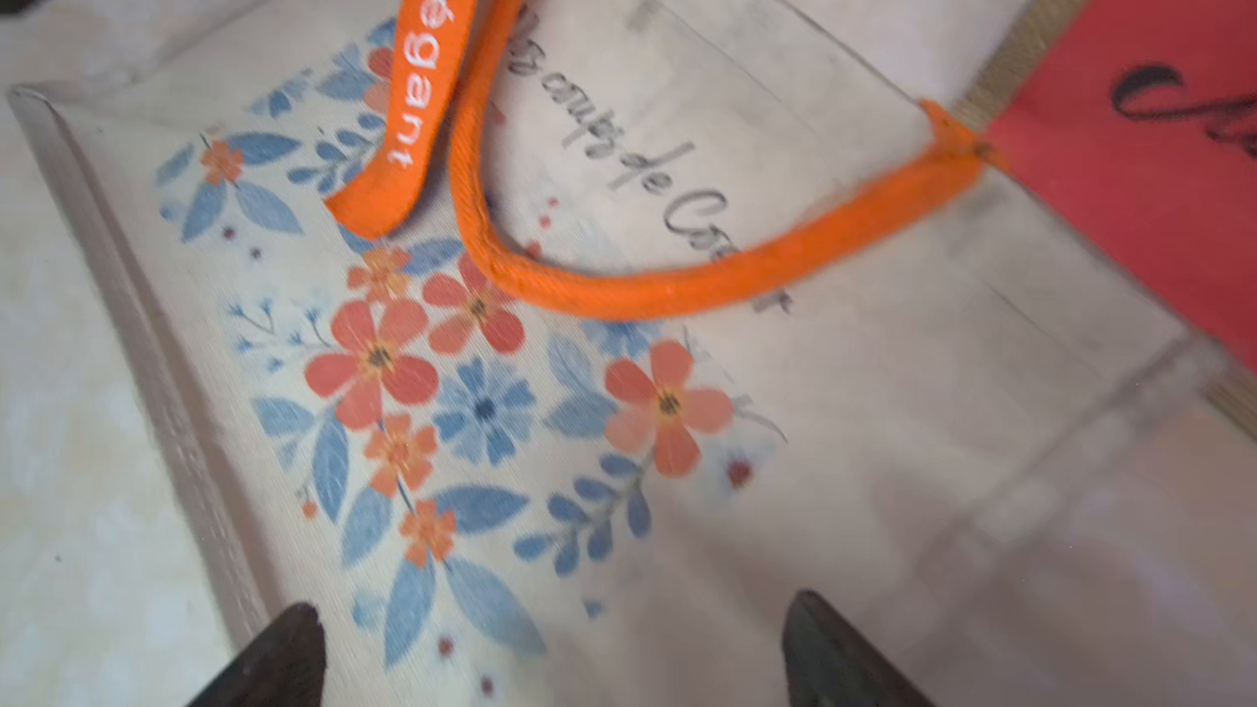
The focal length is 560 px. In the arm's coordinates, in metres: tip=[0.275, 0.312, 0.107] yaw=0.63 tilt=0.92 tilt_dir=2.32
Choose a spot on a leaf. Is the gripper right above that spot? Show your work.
Leaf: pixel (487, 601)
Spot straight below the gripper: (598, 620)
Offset right in the picture ≈ -0.033 m
Offset up in the picture ≈ 0.004 m
Picture right, in the arm's axes = (cos(yaw), sin(yaw)) = (cos(0.63), sin(0.63)) = (0.808, 0.589)
Picture up, in the arm's axes = (-sin(yaw), cos(yaw)) = (-0.589, 0.808)
Move = offset right × picture right + offset up × picture up = -0.033 × (0.808, 0.589) + 0.004 × (-0.589, 0.808) = (-0.029, -0.016) m
New position = tip + move = (0.275, 0.312) + (-0.029, -0.016) = (0.246, 0.296) m
Distance to move = √((-0.029)² + (-0.016)²) = 0.033 m
Lined up (within 0.02 m)? 0.033 ≥ 0.02, so no
